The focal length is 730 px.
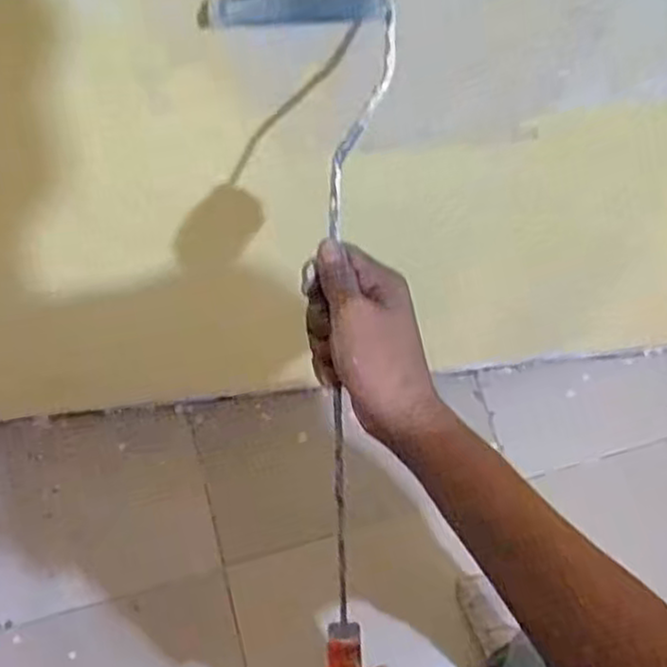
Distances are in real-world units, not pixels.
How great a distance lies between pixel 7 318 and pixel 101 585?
1.819 feet

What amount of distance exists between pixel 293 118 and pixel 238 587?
107.2 cm

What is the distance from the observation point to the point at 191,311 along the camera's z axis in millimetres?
918

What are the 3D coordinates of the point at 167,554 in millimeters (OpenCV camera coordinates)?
(-335, 446, 1477)

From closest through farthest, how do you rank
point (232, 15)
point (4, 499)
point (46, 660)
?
point (232, 15) < point (46, 660) < point (4, 499)

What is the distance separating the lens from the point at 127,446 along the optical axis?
1505 mm

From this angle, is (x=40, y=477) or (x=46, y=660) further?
(x=40, y=477)

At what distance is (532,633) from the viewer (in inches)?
16.46

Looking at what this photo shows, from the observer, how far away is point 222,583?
145.2cm

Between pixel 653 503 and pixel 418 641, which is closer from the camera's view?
pixel 418 641

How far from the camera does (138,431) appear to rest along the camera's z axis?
1.509 m

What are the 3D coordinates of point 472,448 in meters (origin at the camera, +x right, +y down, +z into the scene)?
(0.082, 0.068, 0.429)

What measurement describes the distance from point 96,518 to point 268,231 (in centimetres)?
89.9

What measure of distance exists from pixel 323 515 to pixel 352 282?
104.2 cm

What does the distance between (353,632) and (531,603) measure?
15.6 cm

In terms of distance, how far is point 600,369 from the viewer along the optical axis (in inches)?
59.69

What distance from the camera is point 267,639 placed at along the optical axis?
4.640 ft

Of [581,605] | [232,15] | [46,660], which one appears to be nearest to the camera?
[581,605]

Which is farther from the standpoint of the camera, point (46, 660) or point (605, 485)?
point (605, 485)

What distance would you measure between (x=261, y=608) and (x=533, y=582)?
1116 millimetres

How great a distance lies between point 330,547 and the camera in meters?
1.420

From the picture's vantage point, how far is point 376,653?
1364 mm

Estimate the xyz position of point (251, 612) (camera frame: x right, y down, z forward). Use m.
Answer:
(-0.160, 0.546, 1.430)
